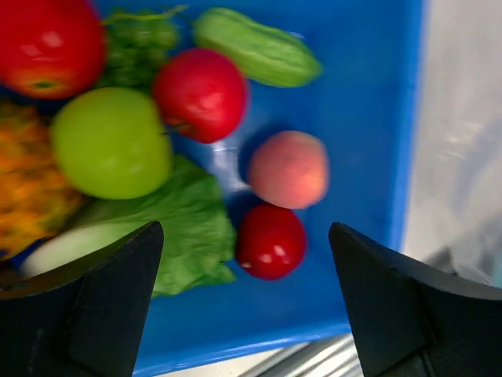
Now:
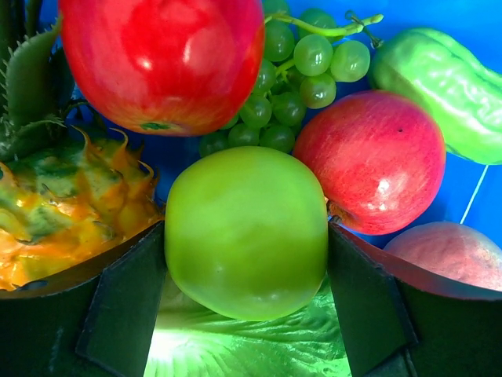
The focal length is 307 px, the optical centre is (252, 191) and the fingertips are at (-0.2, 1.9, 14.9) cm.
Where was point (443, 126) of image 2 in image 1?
[245, 64]
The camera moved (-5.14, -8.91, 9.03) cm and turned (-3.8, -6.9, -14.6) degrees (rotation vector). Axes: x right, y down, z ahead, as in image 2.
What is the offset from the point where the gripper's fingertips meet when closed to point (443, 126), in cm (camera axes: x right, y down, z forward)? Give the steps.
Match in image 1: (245, 64)
Lens distortion: small
Without the rotation = (245, 64) rotated by (3.8, 6.9, 14.6) degrees = (318, 45)
Disparity in x = 318 - 443 = -125 px
Pixels from centre = 318 - 252 = 66 px
Depth = (focal length * move right - pixels from centre * move ahead) / disparity = (307 * (-5.14) - 66 * 9.03) / (-125) = (-1577.98 - 595.98) / (-125) = -2173.96 / (-125) = 17.4 cm
Right of the camera: about 11.0 cm
Down from the camera: about -3.7 cm
From the fingertips = (right, down, depth) - fingertips = (11.0, -3.7, 17.4) - (-0.2, 1.9, 14.9) = (11.2, -5.6, 2.5) cm
Between the fingers? no
